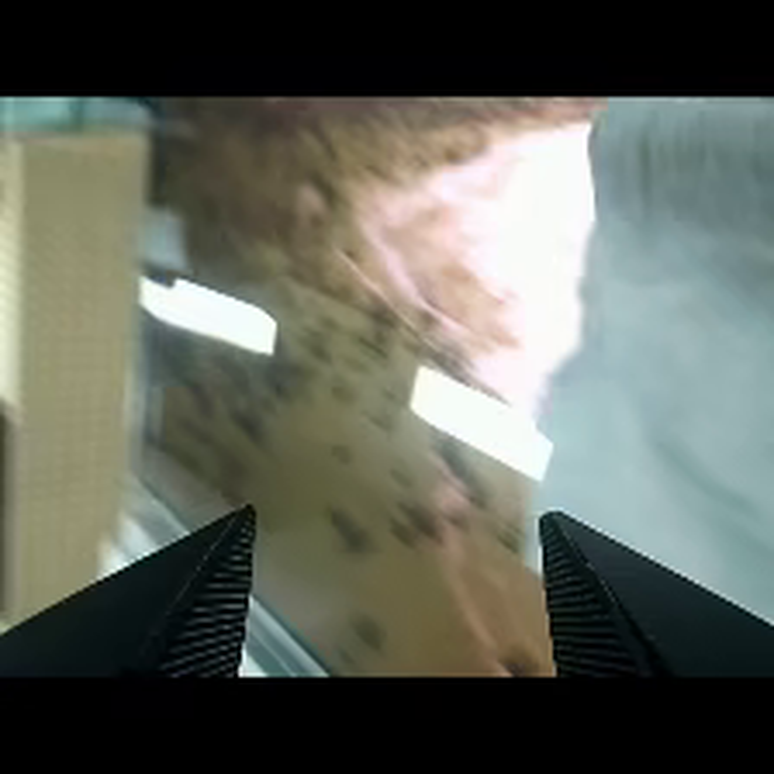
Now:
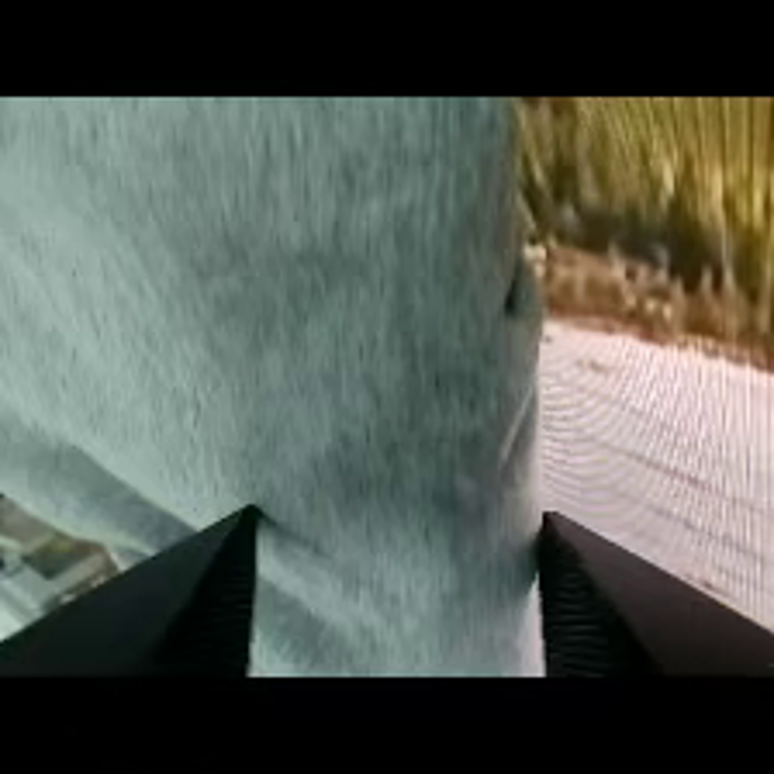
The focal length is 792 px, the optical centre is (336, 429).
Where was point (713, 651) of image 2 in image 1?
on the gripper
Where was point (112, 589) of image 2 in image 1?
on the gripper
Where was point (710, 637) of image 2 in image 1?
on the gripper
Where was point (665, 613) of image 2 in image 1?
on the gripper
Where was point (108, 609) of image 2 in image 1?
on the gripper
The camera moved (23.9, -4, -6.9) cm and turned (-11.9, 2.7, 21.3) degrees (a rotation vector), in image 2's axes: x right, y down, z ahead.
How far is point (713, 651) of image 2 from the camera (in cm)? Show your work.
Same point in image 1: it moves with the camera, so can't triangulate
Estimated depth ≈ 11.1 cm
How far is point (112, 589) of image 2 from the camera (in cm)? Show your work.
Same point in image 1: it moves with the camera, so can't triangulate
Estimated depth ≈ 13.0 cm
